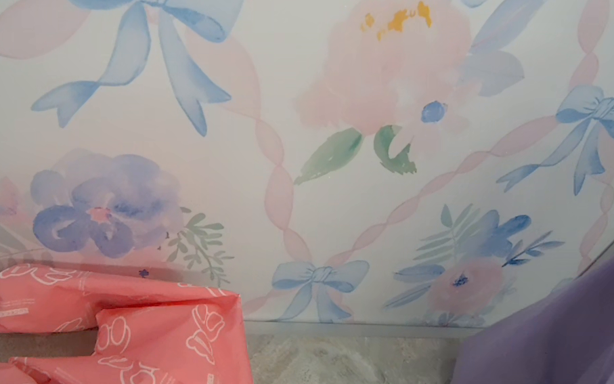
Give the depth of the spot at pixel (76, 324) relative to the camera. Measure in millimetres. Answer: 466 millimetres
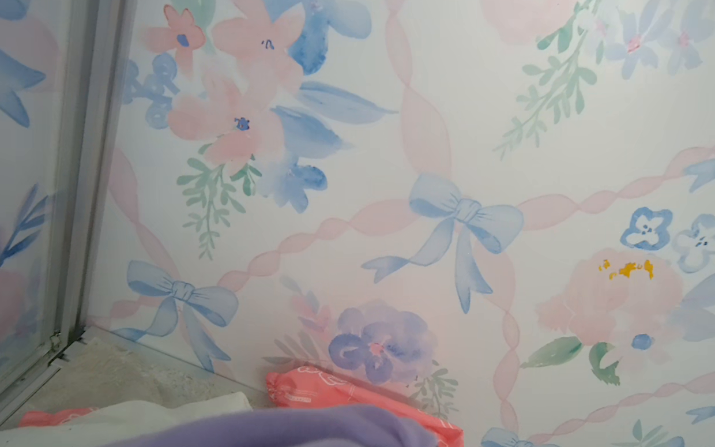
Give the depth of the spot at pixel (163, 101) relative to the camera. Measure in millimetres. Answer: 457 millimetres
